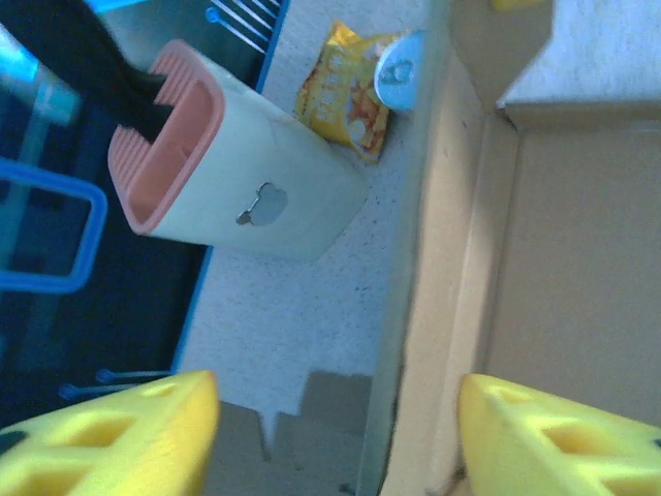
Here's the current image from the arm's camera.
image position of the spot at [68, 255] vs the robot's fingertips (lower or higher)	higher
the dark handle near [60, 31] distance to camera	24.2 cm
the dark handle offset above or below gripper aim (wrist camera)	up: 8.0 cm
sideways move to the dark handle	left: 16.9 cm
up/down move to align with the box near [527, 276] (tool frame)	down: 8.8 cm
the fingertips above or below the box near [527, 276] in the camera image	below
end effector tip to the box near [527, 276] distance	26.4 cm
